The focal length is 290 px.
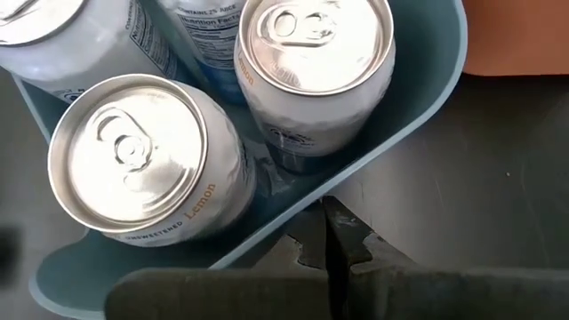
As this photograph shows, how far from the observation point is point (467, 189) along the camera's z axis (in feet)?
0.686

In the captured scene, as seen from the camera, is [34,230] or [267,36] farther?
[34,230]

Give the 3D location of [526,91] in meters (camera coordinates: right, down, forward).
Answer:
(0.185, -0.055, 0.223)

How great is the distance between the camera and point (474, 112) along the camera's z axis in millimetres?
222

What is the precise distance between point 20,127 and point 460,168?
1.183 ft

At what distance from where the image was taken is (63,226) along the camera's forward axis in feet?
0.729

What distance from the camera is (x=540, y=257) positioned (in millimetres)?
195

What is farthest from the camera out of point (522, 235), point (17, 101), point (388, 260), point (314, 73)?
point (17, 101)

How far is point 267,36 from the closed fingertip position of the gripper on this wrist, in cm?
6.7

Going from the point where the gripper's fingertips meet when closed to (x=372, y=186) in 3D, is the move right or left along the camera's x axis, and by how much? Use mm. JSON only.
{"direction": "right", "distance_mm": 51}

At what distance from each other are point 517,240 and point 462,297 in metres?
0.217

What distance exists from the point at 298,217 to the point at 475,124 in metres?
0.199

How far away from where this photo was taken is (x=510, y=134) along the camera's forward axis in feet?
0.709

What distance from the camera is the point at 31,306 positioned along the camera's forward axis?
0.210 meters

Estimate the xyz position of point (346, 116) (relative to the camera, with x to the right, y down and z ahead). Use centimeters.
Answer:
(2.2, -1.7, 11.1)

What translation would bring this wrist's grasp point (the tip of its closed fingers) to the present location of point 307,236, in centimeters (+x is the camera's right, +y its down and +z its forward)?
(-0.6, 0.1, -3.6)

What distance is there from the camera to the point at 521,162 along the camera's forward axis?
8.30 inches

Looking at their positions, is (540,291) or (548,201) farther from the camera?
(548,201)

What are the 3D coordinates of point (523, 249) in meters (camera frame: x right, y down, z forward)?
(0.161, 0.061, 0.197)

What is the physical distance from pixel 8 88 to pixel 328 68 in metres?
0.306

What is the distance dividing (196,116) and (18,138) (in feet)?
0.786

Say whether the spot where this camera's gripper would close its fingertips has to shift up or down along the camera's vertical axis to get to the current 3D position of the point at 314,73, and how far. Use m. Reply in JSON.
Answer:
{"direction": "up", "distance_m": 0.050}

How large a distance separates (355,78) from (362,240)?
0.057m

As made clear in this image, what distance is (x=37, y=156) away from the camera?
237 mm

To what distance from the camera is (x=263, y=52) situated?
0.105 m

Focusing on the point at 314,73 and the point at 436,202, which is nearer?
the point at 314,73

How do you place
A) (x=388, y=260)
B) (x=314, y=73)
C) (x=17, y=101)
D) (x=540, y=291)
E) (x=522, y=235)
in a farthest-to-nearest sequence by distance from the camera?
(x=17, y=101) → (x=522, y=235) → (x=314, y=73) → (x=388, y=260) → (x=540, y=291)
